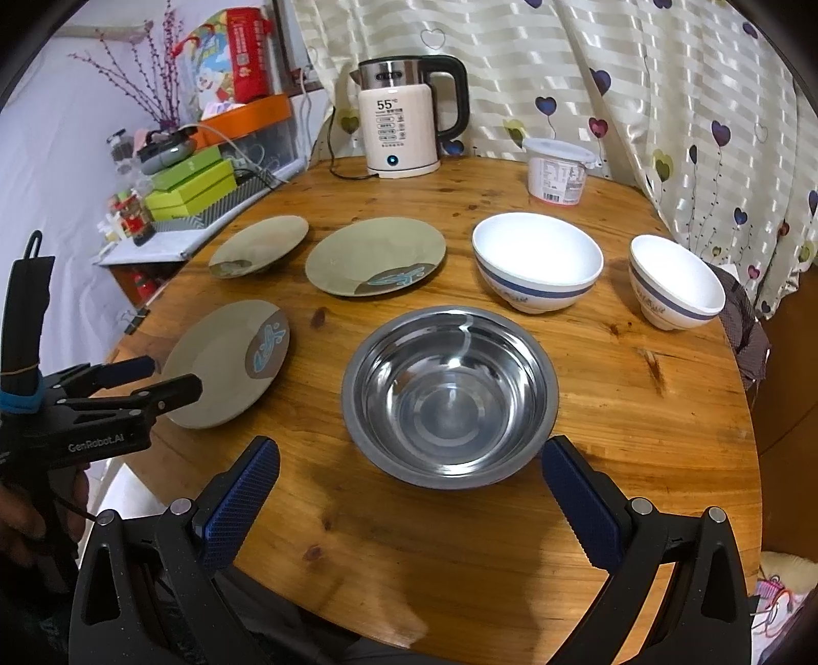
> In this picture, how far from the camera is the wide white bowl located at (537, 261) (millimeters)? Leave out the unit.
266
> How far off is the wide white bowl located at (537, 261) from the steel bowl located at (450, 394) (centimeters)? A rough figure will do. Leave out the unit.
15
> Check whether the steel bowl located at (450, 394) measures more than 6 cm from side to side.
Yep
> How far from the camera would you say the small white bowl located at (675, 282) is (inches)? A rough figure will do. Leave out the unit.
9
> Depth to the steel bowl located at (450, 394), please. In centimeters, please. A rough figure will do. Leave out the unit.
21
